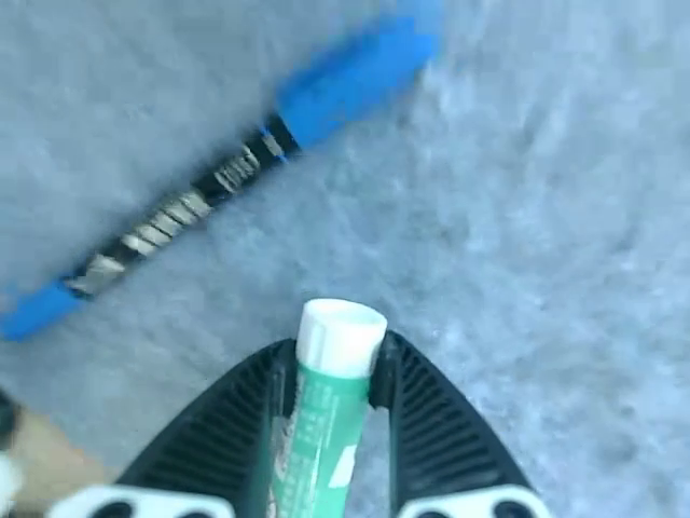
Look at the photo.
How far from the camera would you say the spot at pixel (215, 446) is in millimeters?
=> 89 mm.
How far from the camera would you say the spot at pixel (228, 367) is in millimeters?
=> 148 mm.
How far from the camera would you say the spot at pixel (115, 466) is in millimeters?
=> 156 mm.
How far from the camera would you say the spot at pixel (375, 288) is in millimeters?
=> 140 mm.
How far from the camera would you say the spot at pixel (366, 186) is in millimeters?
=> 139 mm.
